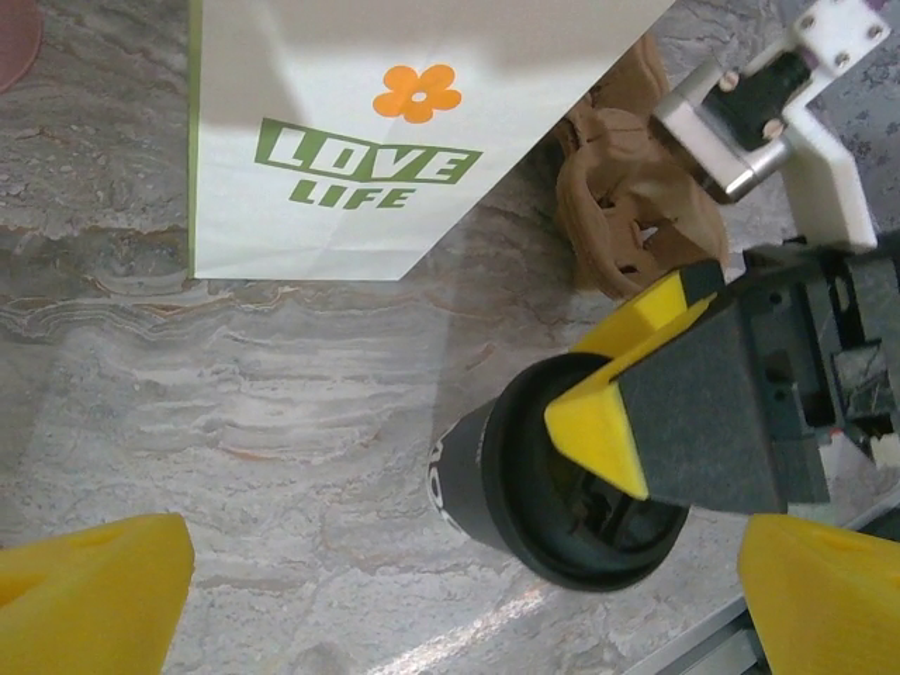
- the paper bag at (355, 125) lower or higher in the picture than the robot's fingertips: higher
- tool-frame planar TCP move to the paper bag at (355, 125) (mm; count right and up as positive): [-33, 58]
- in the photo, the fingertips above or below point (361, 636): above
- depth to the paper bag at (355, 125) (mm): 166
